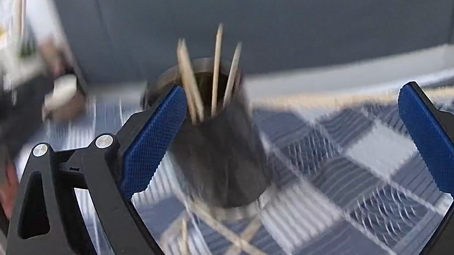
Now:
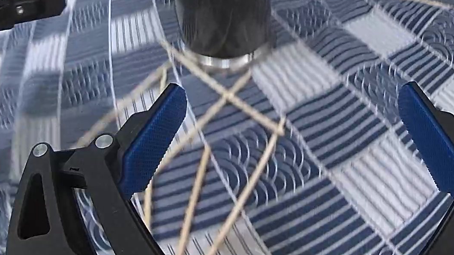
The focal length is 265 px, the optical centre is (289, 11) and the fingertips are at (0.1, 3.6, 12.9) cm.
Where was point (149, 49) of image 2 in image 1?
[167, 201]
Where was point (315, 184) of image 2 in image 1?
out of view
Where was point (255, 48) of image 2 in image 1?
[261, 193]
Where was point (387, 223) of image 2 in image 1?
out of view
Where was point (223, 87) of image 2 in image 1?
[236, 234]
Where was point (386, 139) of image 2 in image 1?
out of view
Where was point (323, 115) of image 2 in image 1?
[328, 251]
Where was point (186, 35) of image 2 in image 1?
[194, 186]
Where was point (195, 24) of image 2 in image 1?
[195, 178]
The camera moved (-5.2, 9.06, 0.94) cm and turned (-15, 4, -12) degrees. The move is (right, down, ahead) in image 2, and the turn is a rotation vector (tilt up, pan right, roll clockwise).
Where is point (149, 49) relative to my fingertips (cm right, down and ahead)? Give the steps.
In image 1: (167, 201)
Lens distortion: too large to triangulate
Depth ~ 27.8 cm
Right of the camera ~ -16.5 cm
Down from the camera ~ 4.5 cm
From the fingertips = (right, down, depth) - fingertips = (-16.5, 4.5, 27.8) - (0.1, 3.6, 12.9) = (-16.6, 0.9, 14.9) cm
Between the fingers? no
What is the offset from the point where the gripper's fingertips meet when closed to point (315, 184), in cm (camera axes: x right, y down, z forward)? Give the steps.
In image 1: out of view, so can't triangulate
Depth ~ 16.9 cm
Right of the camera ~ 2.0 cm
Down from the camera ~ 13.2 cm
From the fingertips = (right, down, depth) - fingertips = (2.0, 13.2, 16.9) - (0.1, 3.6, 12.9) = (1.9, 9.6, 4.0) cm
Between the fingers? no
